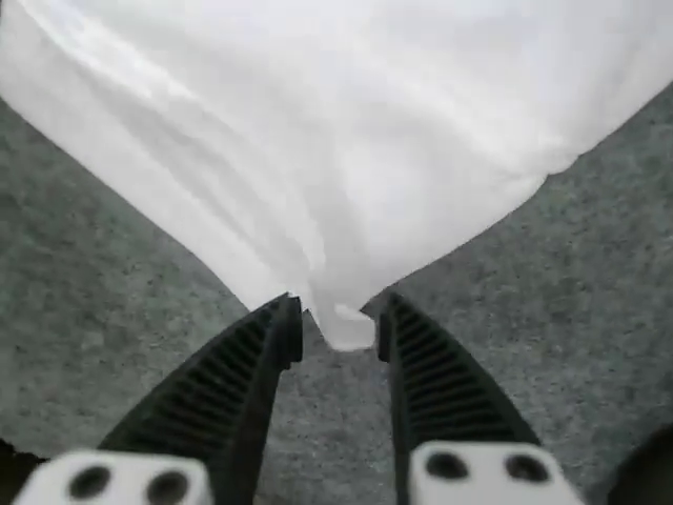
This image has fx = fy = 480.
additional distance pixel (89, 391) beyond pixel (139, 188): 0.040m.
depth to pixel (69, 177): 0.142m.
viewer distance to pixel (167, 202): 0.144m.
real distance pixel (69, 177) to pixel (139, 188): 0.020m.
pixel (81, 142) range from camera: 0.137m.
